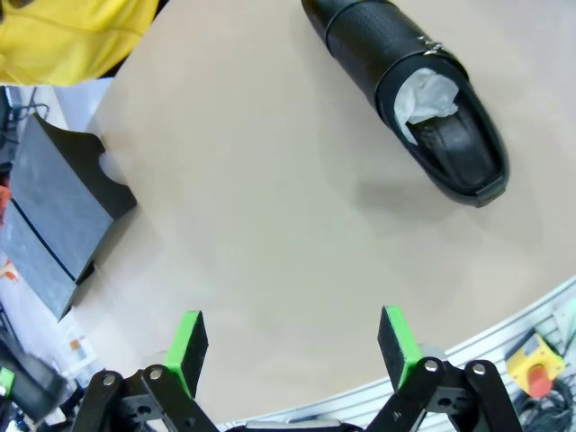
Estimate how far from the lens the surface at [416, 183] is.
Approx. 12.3 inches
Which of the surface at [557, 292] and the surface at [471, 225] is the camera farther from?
The surface at [557, 292]
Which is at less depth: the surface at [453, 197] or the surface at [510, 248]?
The surface at [453, 197]
